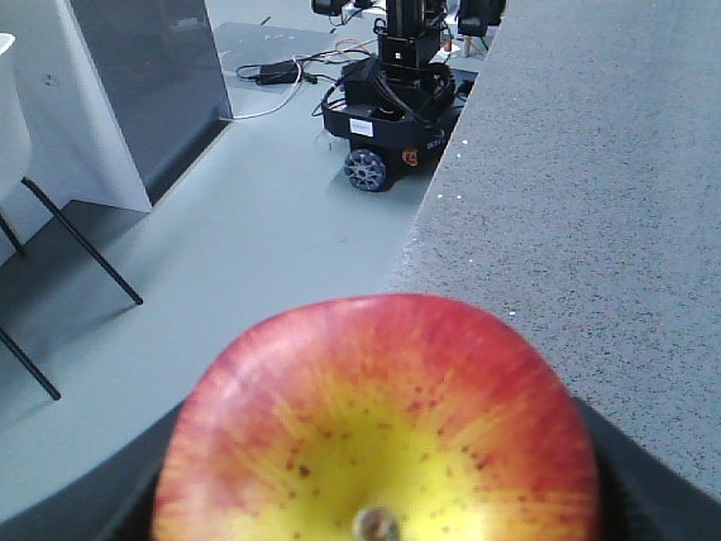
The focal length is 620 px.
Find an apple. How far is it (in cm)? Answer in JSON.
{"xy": [376, 443], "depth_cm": 8.5}
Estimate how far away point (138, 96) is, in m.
2.03
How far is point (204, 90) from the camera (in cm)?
237.8
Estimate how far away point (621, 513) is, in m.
0.08
